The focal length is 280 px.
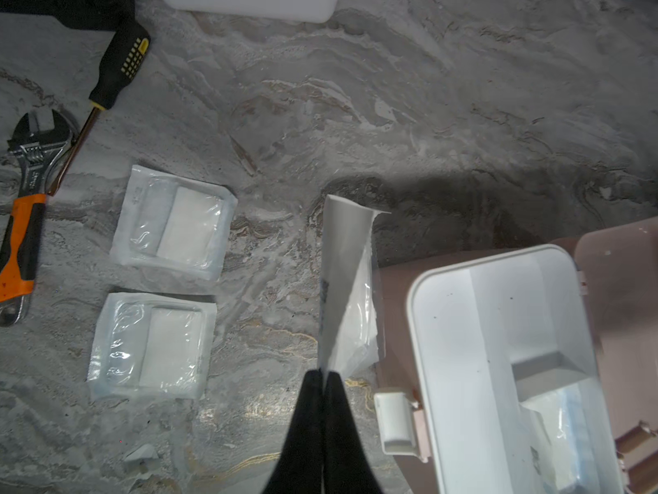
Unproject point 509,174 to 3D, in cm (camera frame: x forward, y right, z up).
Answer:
(38.3, 25.1, 9.5)

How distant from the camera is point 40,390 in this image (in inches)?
10.80

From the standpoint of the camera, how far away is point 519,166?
0.387 metres

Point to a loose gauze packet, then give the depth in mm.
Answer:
(154, 344), 288 mm

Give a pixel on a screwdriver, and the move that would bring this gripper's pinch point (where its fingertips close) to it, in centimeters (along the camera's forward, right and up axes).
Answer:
(121, 55), offset (18.1, -21.8, 23.4)

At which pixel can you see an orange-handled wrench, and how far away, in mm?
[25,239], 267 mm

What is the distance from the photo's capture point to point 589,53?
422mm

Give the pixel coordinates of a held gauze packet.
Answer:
[348, 291]

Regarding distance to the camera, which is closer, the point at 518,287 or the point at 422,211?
the point at 518,287

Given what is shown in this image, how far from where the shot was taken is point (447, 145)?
36.7 cm

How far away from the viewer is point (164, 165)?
0.302m

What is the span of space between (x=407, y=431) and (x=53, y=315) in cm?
35.2

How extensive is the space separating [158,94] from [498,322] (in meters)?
0.415

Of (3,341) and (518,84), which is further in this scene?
(518,84)

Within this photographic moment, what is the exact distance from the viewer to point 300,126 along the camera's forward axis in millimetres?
331

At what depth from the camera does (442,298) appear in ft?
0.793

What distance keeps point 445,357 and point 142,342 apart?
0.294m

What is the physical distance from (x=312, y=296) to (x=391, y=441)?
15.1 centimetres

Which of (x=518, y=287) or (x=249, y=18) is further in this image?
(x=249, y=18)

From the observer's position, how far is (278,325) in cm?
31.7

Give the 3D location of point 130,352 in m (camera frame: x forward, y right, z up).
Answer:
(0.280, -0.200, -0.099)
